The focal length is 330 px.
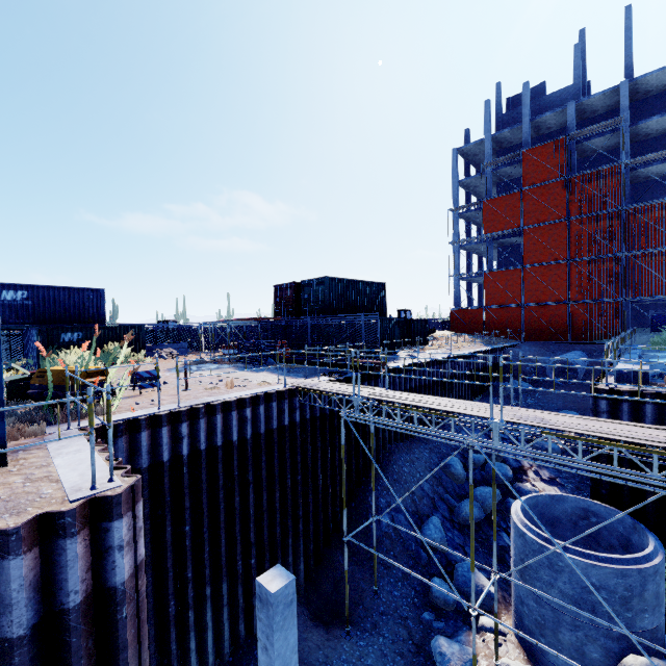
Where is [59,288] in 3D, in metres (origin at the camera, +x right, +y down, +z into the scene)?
(-17.51, -2.83, 21.34)

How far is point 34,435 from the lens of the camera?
7.00 meters

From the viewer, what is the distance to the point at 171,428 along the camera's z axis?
29.5ft

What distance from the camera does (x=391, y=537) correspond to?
13297 mm

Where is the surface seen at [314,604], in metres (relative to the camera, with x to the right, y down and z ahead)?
(-0.65, 9.73, 11.95)

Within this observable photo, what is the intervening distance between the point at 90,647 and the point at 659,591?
1172cm

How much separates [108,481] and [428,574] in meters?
12.2

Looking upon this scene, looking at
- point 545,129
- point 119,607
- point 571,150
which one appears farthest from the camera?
point 545,129

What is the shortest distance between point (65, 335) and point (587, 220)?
44339 mm

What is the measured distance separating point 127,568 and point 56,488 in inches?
59.7

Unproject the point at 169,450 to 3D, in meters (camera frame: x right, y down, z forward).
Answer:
(-4.36, 3.11, 8.85)

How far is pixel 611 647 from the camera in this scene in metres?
7.86

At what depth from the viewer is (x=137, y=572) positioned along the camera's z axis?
15.8ft

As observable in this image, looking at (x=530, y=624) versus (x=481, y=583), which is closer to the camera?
(x=530, y=624)

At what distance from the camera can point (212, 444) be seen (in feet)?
32.1

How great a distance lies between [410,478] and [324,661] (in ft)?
24.5

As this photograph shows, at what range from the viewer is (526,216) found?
113 ft

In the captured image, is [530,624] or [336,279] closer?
[530,624]

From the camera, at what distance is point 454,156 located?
1633 inches

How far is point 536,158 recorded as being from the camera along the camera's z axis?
33625 millimetres

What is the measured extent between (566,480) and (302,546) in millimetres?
13775

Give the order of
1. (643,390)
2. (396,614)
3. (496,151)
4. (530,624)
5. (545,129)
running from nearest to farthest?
(530,624) < (643,390) < (396,614) < (545,129) < (496,151)

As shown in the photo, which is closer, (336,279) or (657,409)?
(657,409)
